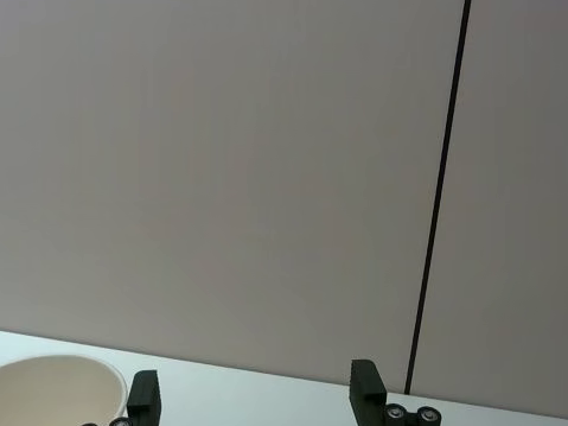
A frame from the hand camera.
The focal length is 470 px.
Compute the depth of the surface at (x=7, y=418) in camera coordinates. about 23.1 cm
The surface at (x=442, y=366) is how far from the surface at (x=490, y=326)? about 5.1 cm
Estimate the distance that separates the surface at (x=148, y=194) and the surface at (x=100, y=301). about 12.7 cm
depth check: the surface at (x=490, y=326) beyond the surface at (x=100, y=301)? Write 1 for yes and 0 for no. 0
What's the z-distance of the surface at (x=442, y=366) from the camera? about 39.3 cm
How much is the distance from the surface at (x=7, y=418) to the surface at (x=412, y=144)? about 30.6 cm
